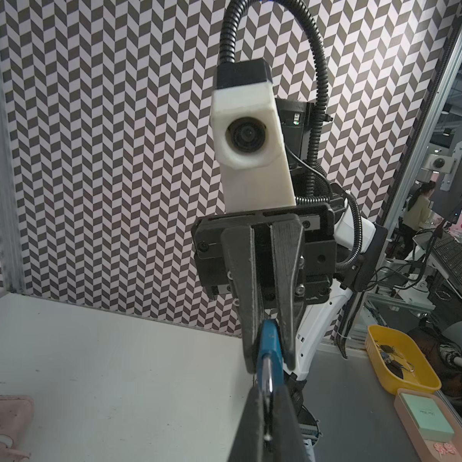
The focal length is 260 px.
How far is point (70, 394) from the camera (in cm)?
51.1
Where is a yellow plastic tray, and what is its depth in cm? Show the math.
Location: (426, 382)
Edge pixels: (373, 325), (415, 390)
Apparent size = √((415 - 373)² + (390 - 325)²) = 77 px
Real size ≈ 22.9 cm
Depth = focal length · real size / apparent size = 260 · 22.9 / 77 = 77.3 cm
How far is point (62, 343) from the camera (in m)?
0.610
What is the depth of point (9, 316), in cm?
64.0
